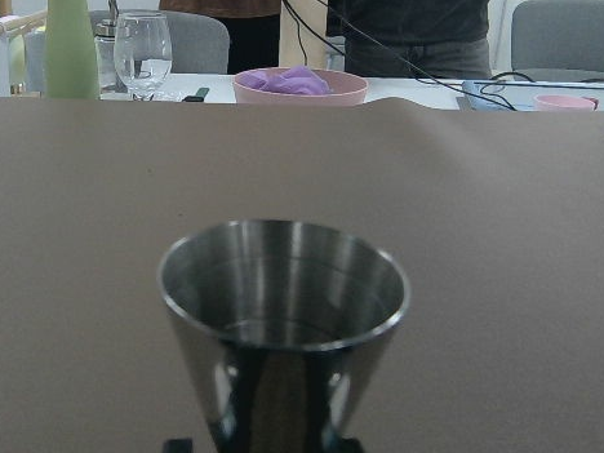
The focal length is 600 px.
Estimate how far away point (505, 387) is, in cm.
25.3
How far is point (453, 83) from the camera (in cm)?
131.7
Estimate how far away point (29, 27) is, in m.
0.916
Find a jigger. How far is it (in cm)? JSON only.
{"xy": [285, 310], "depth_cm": 13.8}
